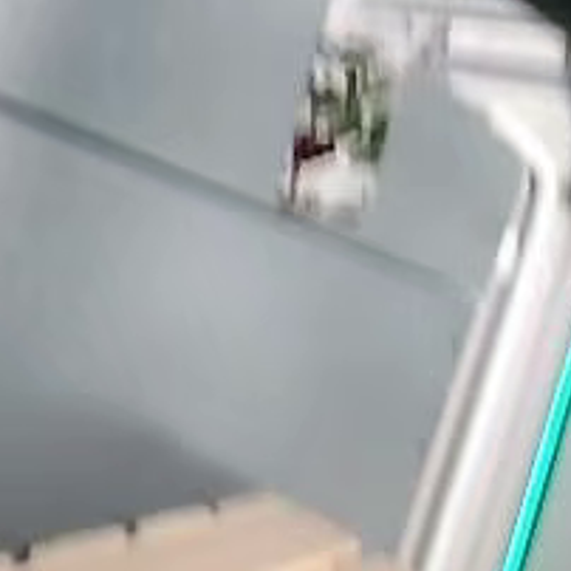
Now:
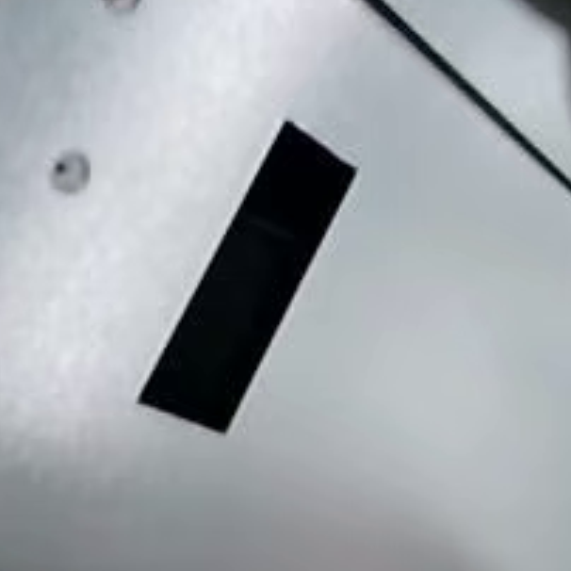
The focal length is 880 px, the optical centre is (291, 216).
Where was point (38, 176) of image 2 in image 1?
out of view
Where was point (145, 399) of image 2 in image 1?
out of view
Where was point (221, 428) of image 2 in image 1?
out of view
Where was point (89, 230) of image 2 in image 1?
out of view
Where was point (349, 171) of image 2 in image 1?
out of view
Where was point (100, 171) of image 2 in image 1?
out of view
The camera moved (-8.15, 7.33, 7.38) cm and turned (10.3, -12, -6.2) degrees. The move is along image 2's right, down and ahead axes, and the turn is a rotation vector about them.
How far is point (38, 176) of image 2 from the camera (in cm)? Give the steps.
Same point in image 1: out of view, so can't triangulate
Depth by eye: about 23.3 cm
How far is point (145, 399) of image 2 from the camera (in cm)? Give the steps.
Same point in image 1: out of view, so can't triangulate
Depth by eye: about 26.1 cm
